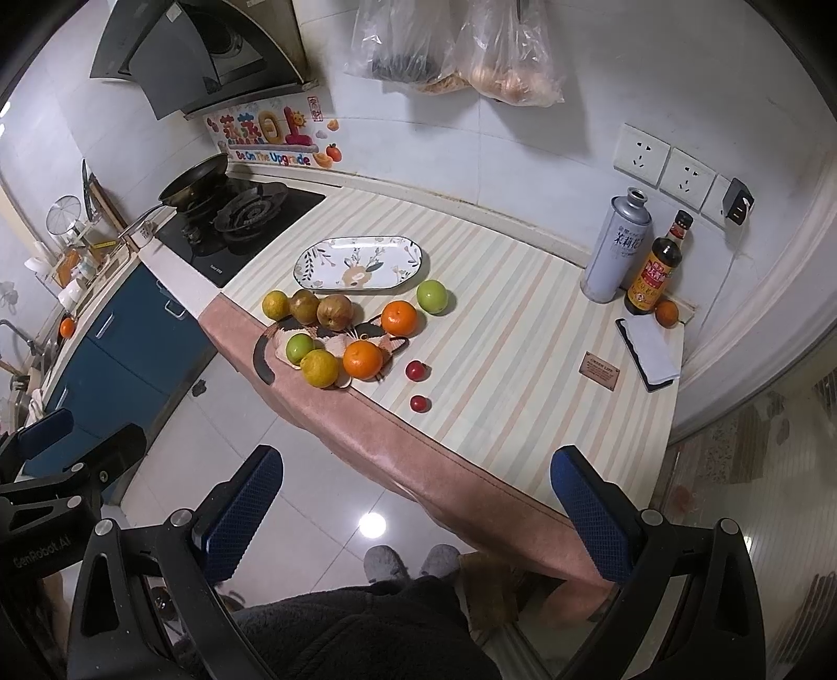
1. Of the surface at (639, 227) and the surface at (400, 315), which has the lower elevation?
The surface at (400, 315) is lower.
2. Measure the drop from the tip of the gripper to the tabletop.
The drop is 35.1 cm.
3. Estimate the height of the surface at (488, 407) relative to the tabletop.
It's 0.0 cm up.
